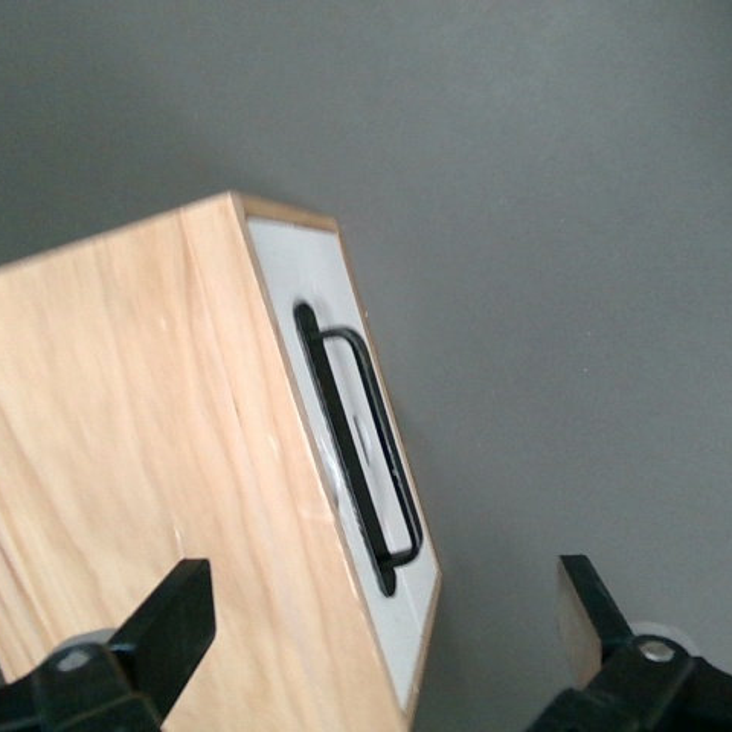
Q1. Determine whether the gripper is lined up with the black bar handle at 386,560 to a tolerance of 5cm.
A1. No.

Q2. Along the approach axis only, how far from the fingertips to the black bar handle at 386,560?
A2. 22.5cm.

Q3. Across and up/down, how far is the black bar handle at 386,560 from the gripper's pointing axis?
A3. Left by 1.5cm, then down by 8.4cm.

